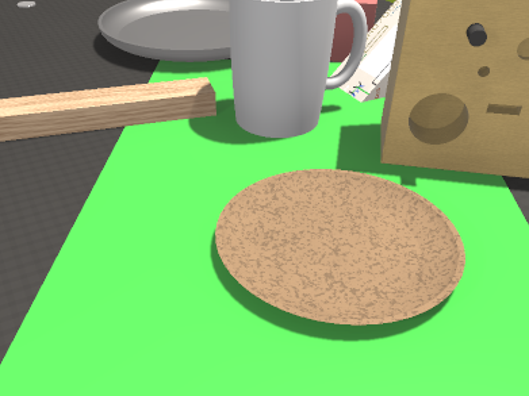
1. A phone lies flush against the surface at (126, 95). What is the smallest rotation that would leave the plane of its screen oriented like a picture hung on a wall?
89 degrees
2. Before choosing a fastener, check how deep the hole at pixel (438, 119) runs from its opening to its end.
2 cm
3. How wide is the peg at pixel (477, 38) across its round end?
1 cm
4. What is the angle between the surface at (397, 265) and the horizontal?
0 degrees
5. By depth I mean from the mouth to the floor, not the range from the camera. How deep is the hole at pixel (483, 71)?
1 cm
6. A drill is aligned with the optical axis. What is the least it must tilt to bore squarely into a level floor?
55 degrees
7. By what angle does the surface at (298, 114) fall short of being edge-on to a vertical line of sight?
5 degrees
